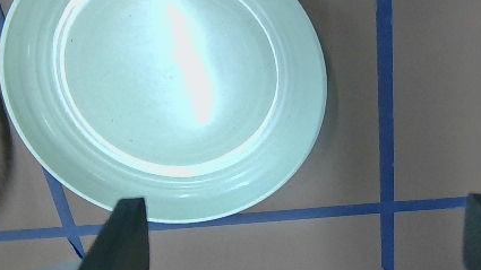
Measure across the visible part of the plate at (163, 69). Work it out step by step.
True span ≈ 19.5 cm
Opposite edges: (4, 31), (323, 116)
Span in pixels = sqrt((323 - 4)^2 + (116 - 31)^2) = 330 px
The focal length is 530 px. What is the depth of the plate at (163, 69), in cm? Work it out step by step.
Distance = focal length * true span / span in pixels = 530 * 19.5 / 330 = 31.3 cm
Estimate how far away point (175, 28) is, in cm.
32.3
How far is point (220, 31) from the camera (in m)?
0.323
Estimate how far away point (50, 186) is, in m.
0.384
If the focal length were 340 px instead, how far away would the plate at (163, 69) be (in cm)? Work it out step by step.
Distance = focal length * true span / span in pixels = 340 * 19.5 / 330 = 20.1 cm
